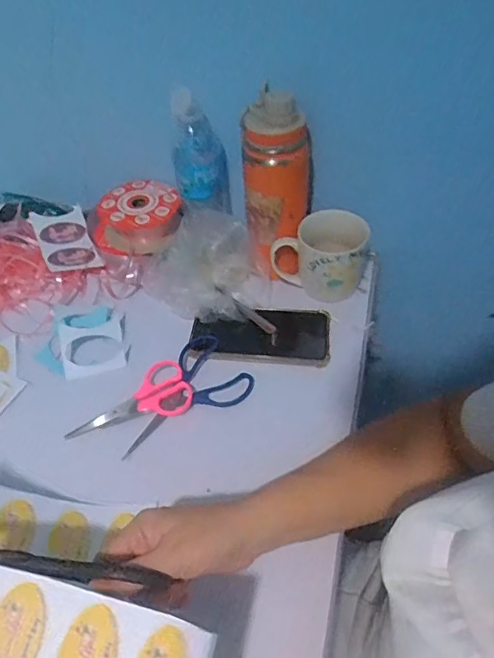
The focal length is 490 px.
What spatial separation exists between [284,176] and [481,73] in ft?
0.76

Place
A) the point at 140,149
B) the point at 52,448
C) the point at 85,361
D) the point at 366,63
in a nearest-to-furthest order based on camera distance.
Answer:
the point at 366,63 → the point at 52,448 → the point at 85,361 → the point at 140,149

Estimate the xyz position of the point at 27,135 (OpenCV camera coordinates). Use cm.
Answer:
(-33.8, -29.9, 74.9)

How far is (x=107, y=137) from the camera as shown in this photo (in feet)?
2.27

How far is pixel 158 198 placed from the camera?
2.244ft

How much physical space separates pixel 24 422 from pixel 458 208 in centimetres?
55.0

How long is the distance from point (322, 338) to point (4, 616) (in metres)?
0.41

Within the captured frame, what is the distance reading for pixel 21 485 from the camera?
1.643 ft

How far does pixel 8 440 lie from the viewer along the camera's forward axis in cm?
52.7

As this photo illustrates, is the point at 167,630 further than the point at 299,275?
No

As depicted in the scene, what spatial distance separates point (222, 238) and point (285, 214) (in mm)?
85

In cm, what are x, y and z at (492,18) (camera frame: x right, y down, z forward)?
(13.4, -17.0, 27.4)

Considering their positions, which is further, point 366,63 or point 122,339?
point 122,339

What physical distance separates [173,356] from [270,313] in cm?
13.2

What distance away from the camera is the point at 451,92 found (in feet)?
1.30

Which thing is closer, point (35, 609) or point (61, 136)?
point (35, 609)

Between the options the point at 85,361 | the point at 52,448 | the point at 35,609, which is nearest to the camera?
the point at 35,609

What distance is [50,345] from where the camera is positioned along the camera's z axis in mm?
606

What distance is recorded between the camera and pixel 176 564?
339 millimetres

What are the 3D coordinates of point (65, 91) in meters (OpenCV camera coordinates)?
(-0.247, -0.323, 0.661)

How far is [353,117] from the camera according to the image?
1.612ft

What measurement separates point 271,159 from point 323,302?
184mm

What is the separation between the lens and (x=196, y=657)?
28.1 cm
